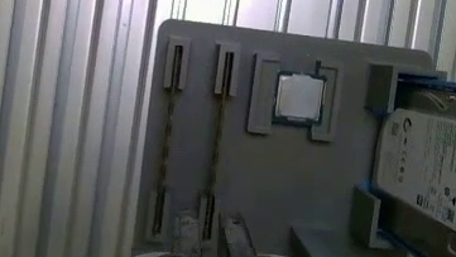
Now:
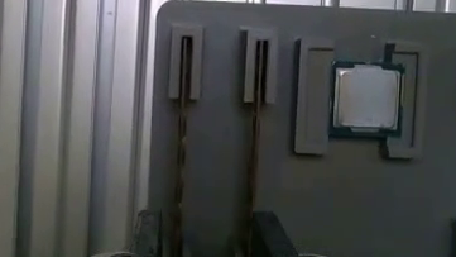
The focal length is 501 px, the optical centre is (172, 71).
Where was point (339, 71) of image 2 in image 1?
[281, 77]
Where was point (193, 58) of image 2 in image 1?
[182, 61]
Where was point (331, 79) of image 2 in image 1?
[276, 82]
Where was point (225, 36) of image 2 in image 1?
[205, 47]
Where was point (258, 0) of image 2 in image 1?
[230, 23]
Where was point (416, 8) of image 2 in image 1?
[340, 37]
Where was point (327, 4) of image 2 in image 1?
[279, 29]
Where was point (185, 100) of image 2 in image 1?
[174, 90]
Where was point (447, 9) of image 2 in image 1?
[362, 39]
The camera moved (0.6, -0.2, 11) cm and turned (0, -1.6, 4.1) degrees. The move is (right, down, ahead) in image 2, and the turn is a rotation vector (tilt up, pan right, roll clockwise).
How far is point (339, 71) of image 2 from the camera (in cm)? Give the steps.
Same point in image 1: (281, 77)
Lens distortion: small
Without the rotation = (281, 77) rotated by (0, 1.6, -4.1) degrees = (296, 69)
Disparity in x = 296 - 339 = -43 px
Pixels from centre = 296 - 172 = 124 px
Depth = (focal length * move right - pixels from centre * move ahead) / disparity = (501 * 0.6 - 124 * 11) / (-43) = (300.6 - 1364) / (-43) = -1063.4 / (-43) = 24.7 cm
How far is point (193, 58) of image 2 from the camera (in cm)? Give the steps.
Same point in image 1: (182, 61)
Lens distortion: small
Without the rotation = (182, 61) rotated by (0, 1.6, -4.1) degrees = (195, 60)
Disparity in x = 195 - 193 = 2 px, too small to triangulate
Depth: about 24.0 cm
